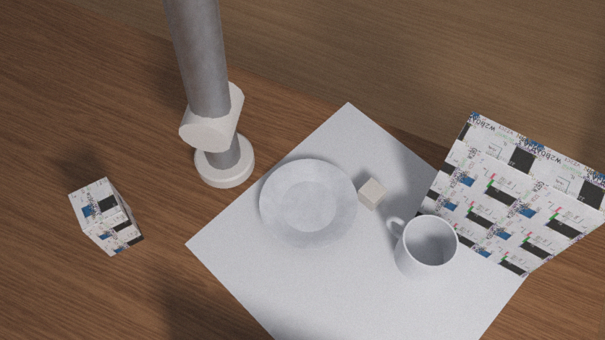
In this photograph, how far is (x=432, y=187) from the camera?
78.5 cm

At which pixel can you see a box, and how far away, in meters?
[517,197], 0.680 meters

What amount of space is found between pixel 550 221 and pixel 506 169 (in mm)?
108

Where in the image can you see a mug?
(424, 246)

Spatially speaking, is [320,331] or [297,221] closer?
[320,331]

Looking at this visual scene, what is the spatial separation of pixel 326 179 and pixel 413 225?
0.189 meters

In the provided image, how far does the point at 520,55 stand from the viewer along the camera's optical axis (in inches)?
80.01

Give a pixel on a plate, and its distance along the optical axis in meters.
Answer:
(308, 204), 0.912 meters

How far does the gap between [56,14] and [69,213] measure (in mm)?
518

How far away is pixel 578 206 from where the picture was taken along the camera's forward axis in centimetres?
62.3

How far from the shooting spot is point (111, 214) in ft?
2.523

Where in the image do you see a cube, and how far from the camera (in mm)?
(372, 194), 884 mm

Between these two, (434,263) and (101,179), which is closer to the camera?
(101,179)

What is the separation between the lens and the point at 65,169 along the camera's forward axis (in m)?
0.950

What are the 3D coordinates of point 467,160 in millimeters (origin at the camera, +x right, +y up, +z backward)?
(230, 13, -680)

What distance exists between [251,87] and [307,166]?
23.3cm

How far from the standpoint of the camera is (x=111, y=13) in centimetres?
213.4

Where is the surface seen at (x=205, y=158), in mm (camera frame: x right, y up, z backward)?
(-183, 22, -923)

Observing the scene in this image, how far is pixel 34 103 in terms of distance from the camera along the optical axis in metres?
1.022

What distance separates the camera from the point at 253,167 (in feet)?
3.105
